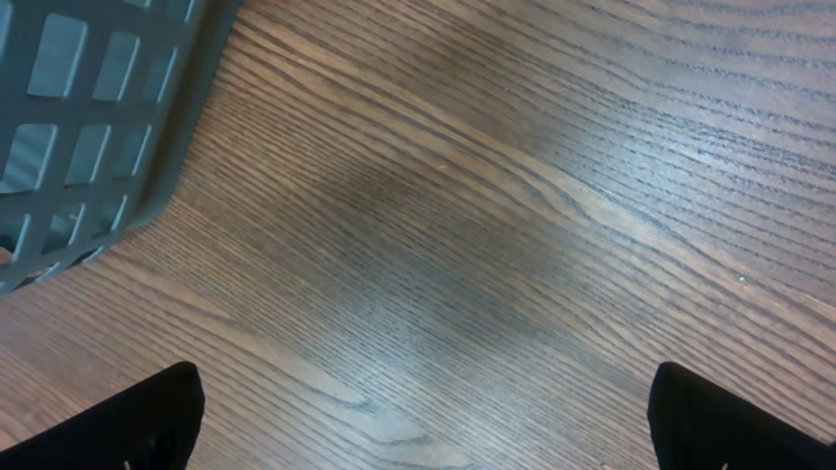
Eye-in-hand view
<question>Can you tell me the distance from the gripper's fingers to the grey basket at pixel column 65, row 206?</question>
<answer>17.3 centimeters</answer>
